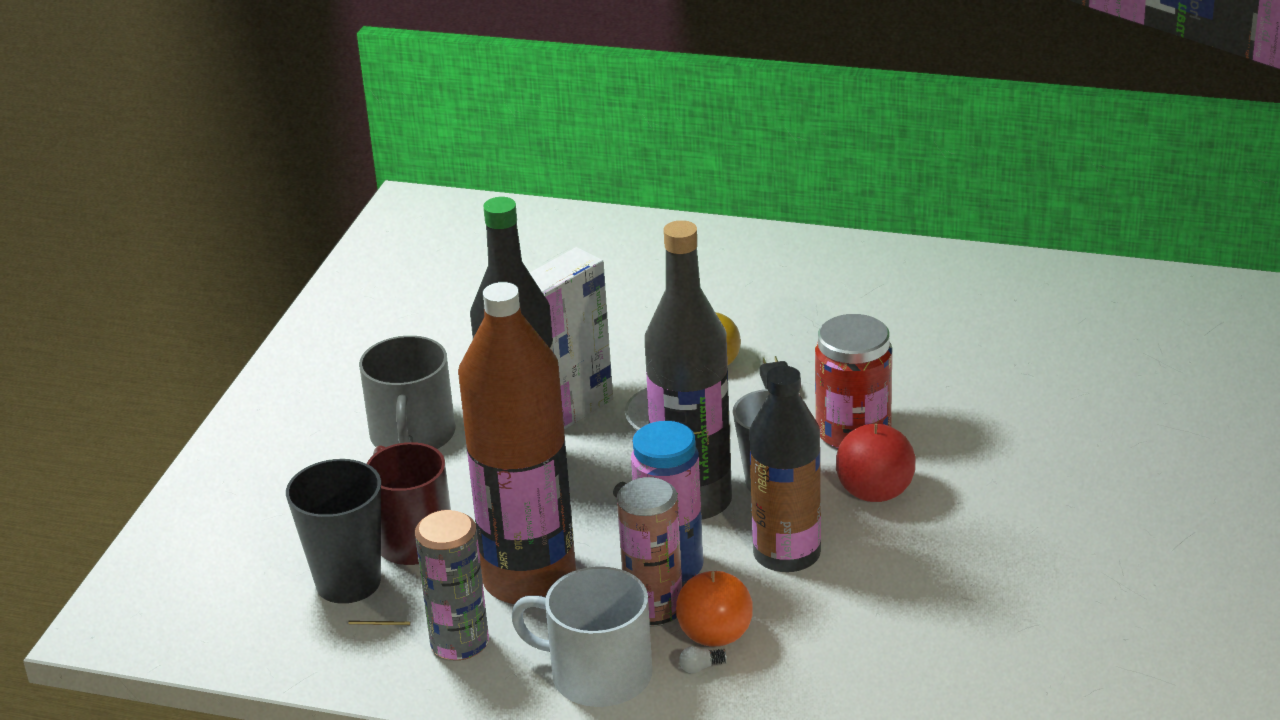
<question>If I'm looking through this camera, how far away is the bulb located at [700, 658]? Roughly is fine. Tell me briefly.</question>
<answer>Estimated at 2.0 m.</answer>
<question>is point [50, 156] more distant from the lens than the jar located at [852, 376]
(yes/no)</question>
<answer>Yes.</answer>
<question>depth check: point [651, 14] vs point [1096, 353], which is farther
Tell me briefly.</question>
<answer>My answer is point [651, 14].</answer>
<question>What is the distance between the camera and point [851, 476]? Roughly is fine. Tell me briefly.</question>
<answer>The depth is 2.1 m.</answer>
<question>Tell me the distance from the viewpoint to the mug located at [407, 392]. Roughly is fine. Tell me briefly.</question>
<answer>The mug located at [407, 392] sits about 2.2 m away.</answer>
